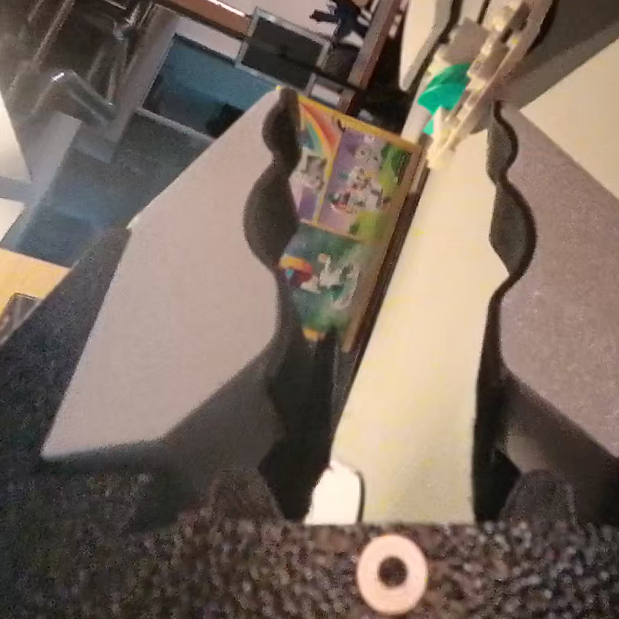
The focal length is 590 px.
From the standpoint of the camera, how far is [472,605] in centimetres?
5.4

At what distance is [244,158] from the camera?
10.8 centimetres

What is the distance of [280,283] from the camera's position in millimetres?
86

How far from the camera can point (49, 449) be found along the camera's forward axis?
7.2 cm

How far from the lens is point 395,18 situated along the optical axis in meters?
2.187

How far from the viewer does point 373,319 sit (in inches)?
18.68

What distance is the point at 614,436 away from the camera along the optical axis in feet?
0.215
